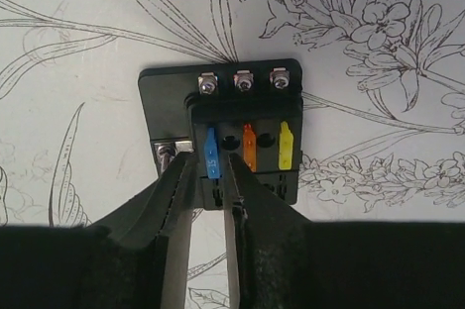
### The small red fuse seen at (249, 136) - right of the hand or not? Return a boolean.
True

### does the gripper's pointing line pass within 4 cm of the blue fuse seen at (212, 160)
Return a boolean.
True

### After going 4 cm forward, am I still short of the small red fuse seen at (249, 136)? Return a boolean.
False

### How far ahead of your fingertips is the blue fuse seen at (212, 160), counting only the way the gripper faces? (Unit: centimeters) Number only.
1.3

